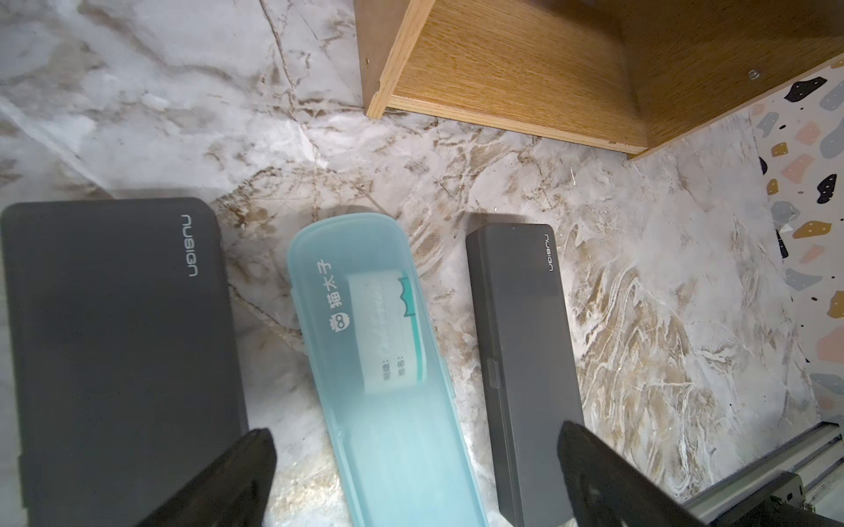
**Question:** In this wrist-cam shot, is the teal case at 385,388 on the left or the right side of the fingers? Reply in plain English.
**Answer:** That's left.

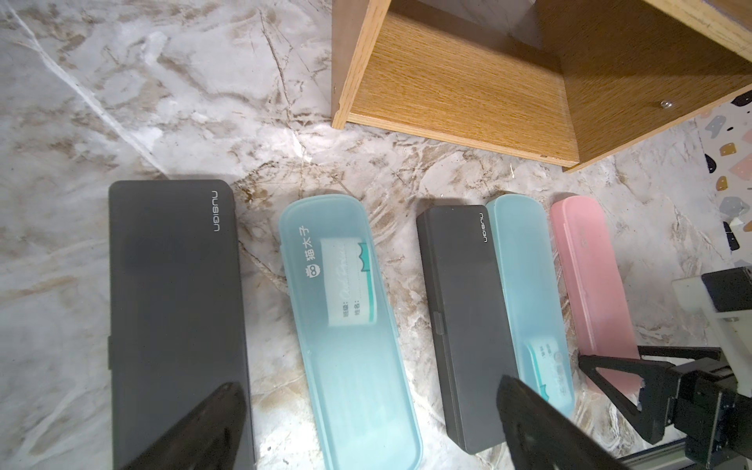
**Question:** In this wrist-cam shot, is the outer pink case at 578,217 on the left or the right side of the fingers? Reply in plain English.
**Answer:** That's right.

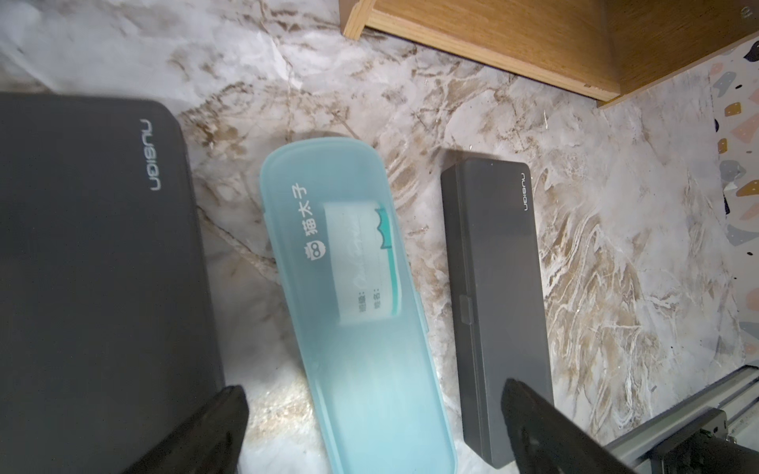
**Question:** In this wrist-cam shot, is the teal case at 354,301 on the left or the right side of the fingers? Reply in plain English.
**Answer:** That's left.

